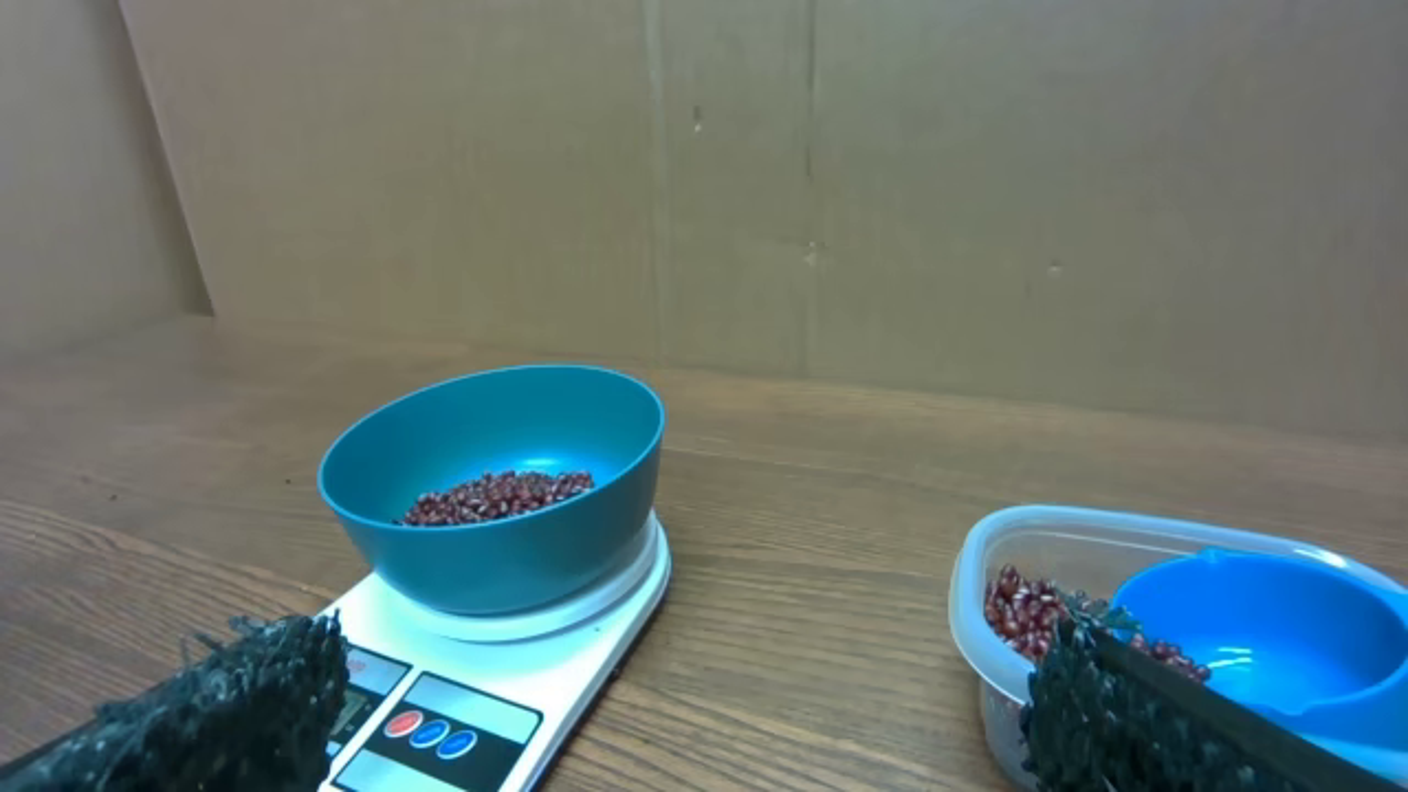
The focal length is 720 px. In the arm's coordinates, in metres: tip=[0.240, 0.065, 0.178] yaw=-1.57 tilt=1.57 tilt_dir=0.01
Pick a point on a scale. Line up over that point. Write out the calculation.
Scale: pixel (476, 689)
Spot straight below the gripper: below the image
Error right in the image ~ -0.106 m
Error up in the image ~ 0.156 m
Image right, in the arm's axes = (cos(yaw), sin(yaw)) = (cos(-1.57), sin(-1.57)) = (0.001, -1.000)
Image up, in the arm's axes = (-sin(yaw), cos(yaw)) = (1.000, 0.001)
Move = error right * image right + error up * image up = -0.106 * (0.001, -1.000) + 0.156 * (1.000, 0.001) = (0.156, 0.106) m
Goal = tip + move = (0.240, 0.065) + (0.156, 0.106) = (0.396, 0.171) m
Length of the move = sqrt(0.156**2 + 0.106**2) = 0.189 m
Lined up before the move (within 0.02 m)? 0.189 >= 0.02, so no
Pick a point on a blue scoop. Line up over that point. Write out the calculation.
Blue scoop: pixel (1292, 630)
Spot straight below the gripper: below the image
Error right in the image ~ 0.224 m
Error up in the image ~ 0.142 m
Image right, in the arm's axes = (cos(yaw), sin(yaw)) = (cos(-1.57), sin(-1.57)) = (0.001, -1.000)
Image up, in the arm's axes = (-sin(yaw), cos(yaw)) = (1.000, 0.001)
Move = error right * image right + error up * image up = 0.224 * (0.001, -1.000) + 0.142 * (1.000, 0.001) = (0.142, -0.224) m
Goal = tip + move = (0.240, 0.065) + (0.142, -0.224) = (0.382, -0.159) m
Length of the move = sqrt(0.142**2 + (-0.224)**2) = 0.265 m
Lined up before the move (within 0.02 m)? 0.265 >= 0.02, so no
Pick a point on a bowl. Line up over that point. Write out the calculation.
Bowl: pixel (544, 419)
Spot straight below the gripper: below the image
Error right in the image ~ -0.102 m
Error up in the image ~ 0.316 m
Image right, in the arm's axes = (cos(yaw), sin(yaw)) = (cos(-1.57), sin(-1.57)) = (0.001, -1.000)
Image up, in the arm's axes = (-sin(yaw), cos(yaw)) = (1.000, 0.001)
Move = error right * image right + error up * image up = -0.102 * (0.001, -1.000) + 0.316 * (1.000, 0.001) = (0.316, 0.102) m
Goal = tip + move = (0.240, 0.065) + (0.316, 0.102) = (0.556, 0.167) m
Length of the move = sqrt(0.316**2 + 0.102**2) = 0.332 m
Lined up before the move (within 0.02 m)? 0.332 >= 0.02, so no
